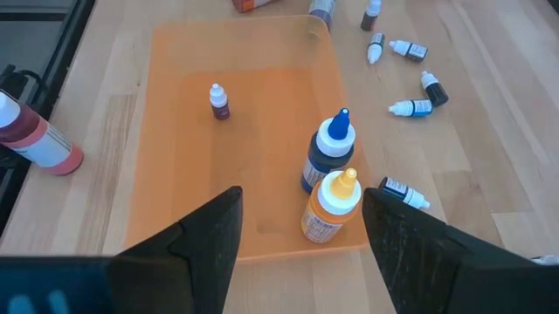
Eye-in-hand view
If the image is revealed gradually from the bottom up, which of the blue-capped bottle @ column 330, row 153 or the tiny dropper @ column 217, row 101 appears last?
the tiny dropper
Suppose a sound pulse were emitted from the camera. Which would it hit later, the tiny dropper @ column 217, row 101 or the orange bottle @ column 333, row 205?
the tiny dropper
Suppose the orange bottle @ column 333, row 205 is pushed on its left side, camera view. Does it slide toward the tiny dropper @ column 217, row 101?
no
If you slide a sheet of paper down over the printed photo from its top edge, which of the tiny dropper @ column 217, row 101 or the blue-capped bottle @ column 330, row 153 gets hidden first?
the tiny dropper
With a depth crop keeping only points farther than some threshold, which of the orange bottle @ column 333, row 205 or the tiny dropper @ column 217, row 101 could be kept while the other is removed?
the tiny dropper
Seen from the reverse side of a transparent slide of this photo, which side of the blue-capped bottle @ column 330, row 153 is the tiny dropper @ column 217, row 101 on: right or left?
right
